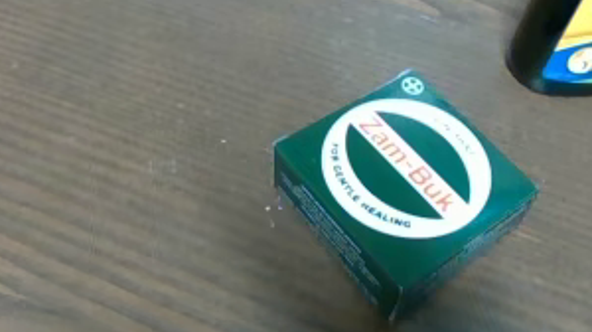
To put the green Zam-Buk box at x=409, y=194 dead centre, is aiming the camera a bit more to the right the correct fix?
=> yes
If you ran np.fliplr on the photo, which side would the green Zam-Buk box at x=409, y=194 appear on, right or left?
=> left
